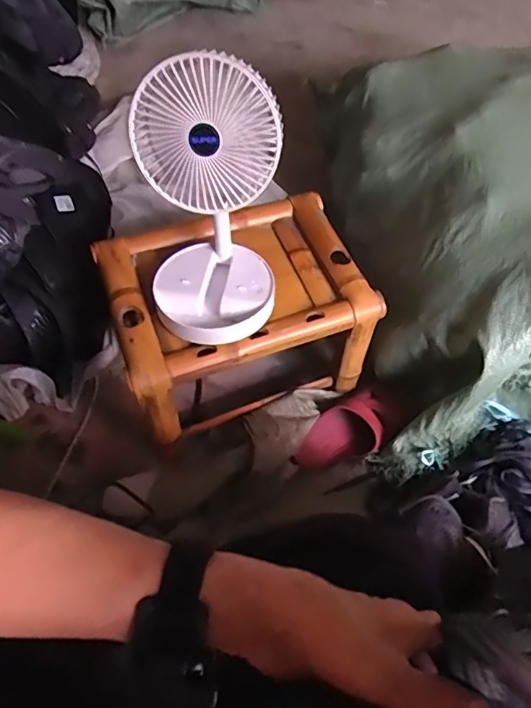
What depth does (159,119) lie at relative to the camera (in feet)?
1.82

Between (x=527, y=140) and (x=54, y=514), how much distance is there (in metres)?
0.81

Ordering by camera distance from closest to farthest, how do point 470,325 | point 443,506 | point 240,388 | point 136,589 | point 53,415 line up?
1. point 136,589
2. point 443,506
3. point 470,325
4. point 53,415
5. point 240,388

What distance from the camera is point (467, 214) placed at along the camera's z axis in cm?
72.7

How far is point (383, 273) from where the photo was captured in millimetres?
798

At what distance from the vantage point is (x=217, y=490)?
74.5 cm

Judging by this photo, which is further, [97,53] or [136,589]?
[97,53]

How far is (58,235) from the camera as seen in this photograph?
0.84m

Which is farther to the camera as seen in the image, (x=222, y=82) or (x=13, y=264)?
(x=13, y=264)

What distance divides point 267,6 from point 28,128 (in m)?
1.40

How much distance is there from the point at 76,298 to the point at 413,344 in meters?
0.55

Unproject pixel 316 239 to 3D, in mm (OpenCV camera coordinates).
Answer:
(78, -175, 779)

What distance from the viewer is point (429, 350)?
0.73 meters

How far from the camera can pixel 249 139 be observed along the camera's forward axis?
1.751ft

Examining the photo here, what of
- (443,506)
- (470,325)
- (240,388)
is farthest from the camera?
(240,388)

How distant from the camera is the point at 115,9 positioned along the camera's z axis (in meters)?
1.59

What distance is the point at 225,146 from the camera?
21.80 inches

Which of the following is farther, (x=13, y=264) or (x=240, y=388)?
(x=240, y=388)

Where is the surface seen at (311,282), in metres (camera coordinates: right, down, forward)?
(0.067, -0.106, 0.751)

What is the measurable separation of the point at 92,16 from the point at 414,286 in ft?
5.07

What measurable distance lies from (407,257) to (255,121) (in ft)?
1.10

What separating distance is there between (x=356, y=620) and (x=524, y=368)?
671mm

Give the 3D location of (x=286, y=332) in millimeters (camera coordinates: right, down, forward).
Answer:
(28, -29, 696)
